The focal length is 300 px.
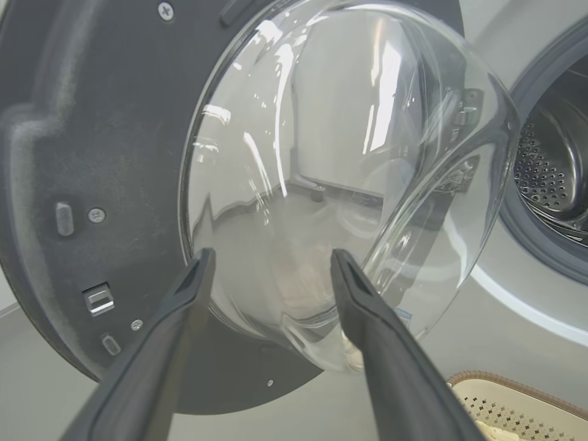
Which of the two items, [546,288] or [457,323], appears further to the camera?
[457,323]

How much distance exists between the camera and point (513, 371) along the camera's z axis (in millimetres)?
482

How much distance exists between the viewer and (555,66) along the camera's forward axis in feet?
1.050

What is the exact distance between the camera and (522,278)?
0.440 meters

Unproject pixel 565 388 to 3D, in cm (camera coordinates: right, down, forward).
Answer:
(38.7, 24.0, 44.4)

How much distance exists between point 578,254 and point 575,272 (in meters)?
0.024

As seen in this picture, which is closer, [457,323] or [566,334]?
[566,334]

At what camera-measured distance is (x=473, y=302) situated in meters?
0.477

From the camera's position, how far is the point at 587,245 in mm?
400

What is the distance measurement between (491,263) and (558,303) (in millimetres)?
93

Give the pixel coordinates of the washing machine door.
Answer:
[64, 153]

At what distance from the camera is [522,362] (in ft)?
1.534

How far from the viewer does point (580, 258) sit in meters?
0.390

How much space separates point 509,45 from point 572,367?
0.430 m

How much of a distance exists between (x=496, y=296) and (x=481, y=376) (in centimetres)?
12.7

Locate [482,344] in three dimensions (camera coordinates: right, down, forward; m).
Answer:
(0.297, 0.197, 0.498)

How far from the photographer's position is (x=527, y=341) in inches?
17.74
